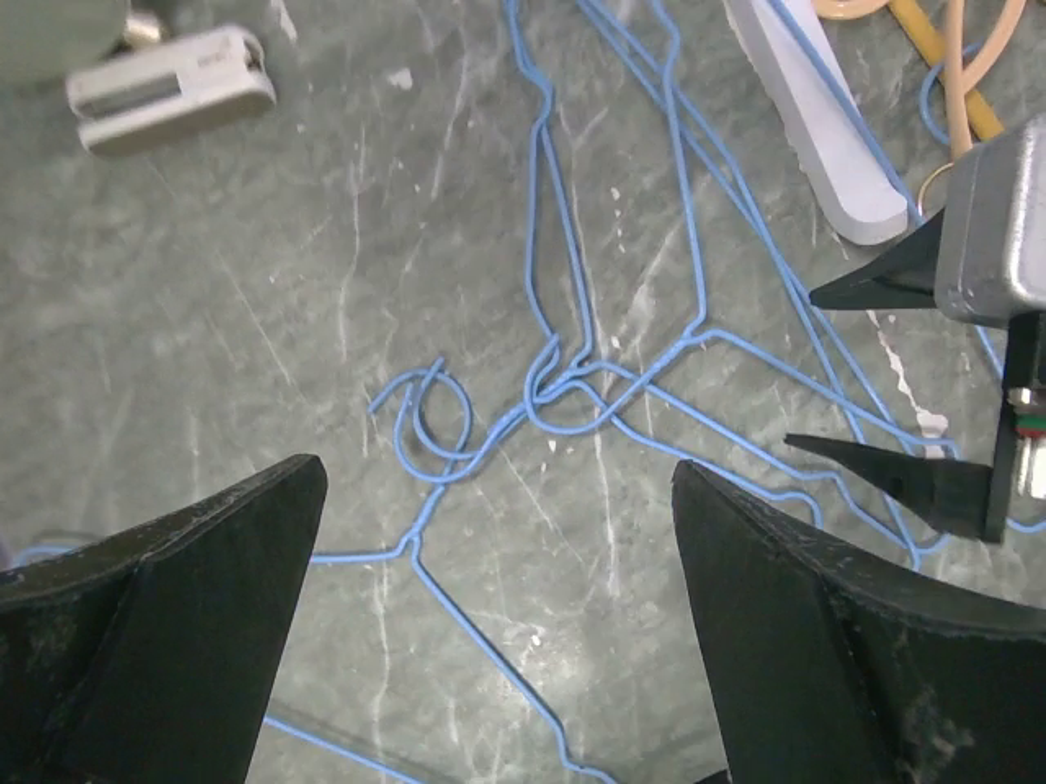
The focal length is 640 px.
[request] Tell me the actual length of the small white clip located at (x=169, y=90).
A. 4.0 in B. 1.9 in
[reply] A.
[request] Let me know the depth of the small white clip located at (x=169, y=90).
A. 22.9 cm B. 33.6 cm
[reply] B.
